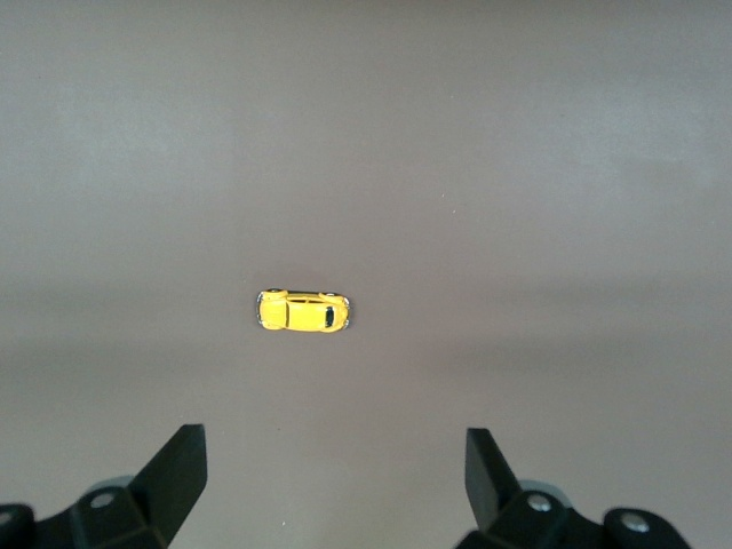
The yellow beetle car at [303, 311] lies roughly 36.1 centimetres from the fingertips.
